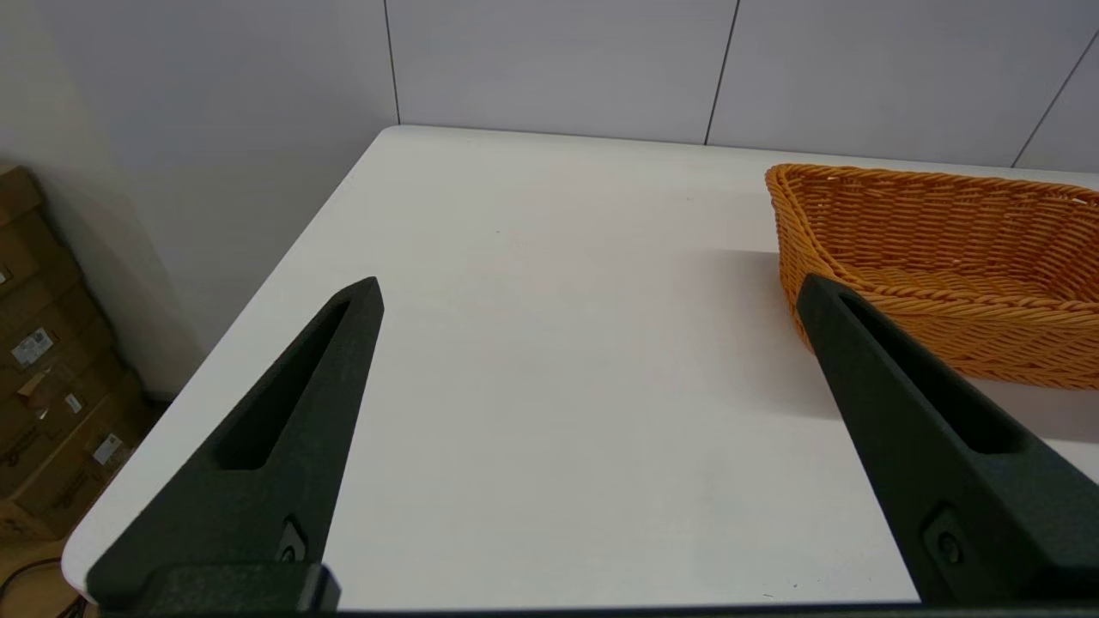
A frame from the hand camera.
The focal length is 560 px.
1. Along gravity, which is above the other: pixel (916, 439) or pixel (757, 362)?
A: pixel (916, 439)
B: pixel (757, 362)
A
